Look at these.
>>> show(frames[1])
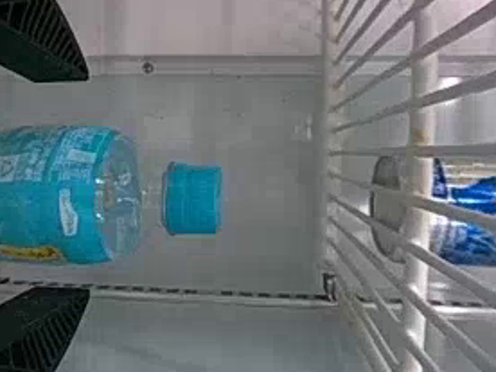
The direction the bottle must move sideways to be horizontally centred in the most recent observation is right.
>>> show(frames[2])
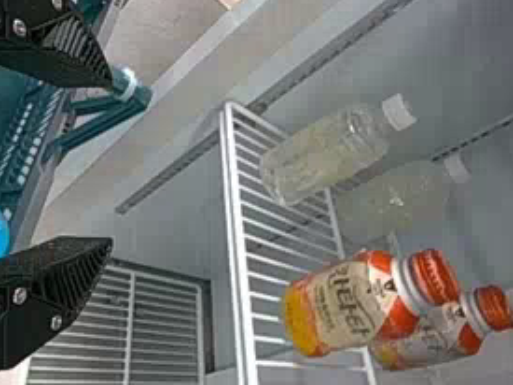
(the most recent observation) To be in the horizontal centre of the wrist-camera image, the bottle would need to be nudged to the left.
